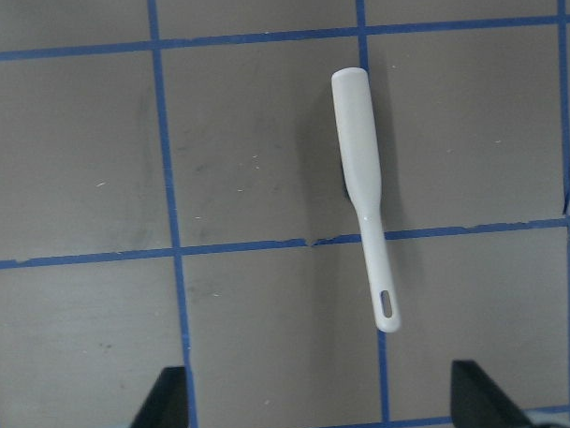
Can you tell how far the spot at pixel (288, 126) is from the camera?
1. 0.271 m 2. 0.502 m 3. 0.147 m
2
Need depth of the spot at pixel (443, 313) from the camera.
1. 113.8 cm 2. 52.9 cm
2
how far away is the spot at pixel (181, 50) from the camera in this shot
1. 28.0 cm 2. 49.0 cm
2
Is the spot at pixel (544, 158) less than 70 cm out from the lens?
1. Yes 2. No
1
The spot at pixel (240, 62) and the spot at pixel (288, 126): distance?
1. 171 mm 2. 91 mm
2
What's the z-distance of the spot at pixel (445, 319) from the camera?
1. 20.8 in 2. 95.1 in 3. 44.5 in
1
